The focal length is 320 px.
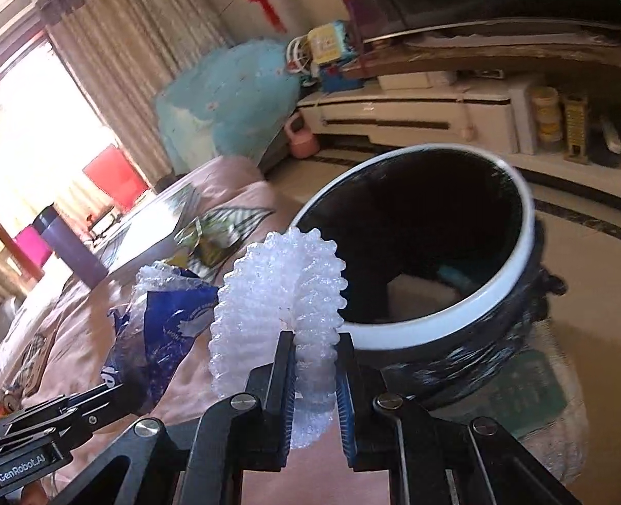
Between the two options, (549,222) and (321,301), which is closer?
(321,301)

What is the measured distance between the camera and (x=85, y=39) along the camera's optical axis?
4.957ft

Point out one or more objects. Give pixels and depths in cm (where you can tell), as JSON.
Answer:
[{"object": "white-rimmed bin", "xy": [528, 236], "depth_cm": 15.8}, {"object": "white foam net", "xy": [277, 308]}]

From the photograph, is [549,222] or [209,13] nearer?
[549,222]

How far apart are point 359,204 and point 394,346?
0.590ft

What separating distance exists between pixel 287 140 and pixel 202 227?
1.489 metres

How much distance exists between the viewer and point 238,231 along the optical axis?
379mm

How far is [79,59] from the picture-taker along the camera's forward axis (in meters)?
1.555

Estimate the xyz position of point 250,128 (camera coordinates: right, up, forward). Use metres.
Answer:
(-0.320, 0.659, 1.582)

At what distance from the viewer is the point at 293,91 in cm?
157.3

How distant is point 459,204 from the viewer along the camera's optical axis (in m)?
0.277

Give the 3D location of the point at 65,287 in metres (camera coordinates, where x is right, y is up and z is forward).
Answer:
(-0.696, -0.094, 0.699)

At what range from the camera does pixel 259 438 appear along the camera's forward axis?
0.066 metres

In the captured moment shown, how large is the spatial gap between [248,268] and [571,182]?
1.015 metres

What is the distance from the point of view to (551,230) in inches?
27.20

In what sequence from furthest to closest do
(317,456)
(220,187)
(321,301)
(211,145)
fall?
(211,145)
(220,187)
(317,456)
(321,301)

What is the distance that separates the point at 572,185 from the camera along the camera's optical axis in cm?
70.0

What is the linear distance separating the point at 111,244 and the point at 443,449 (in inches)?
31.04
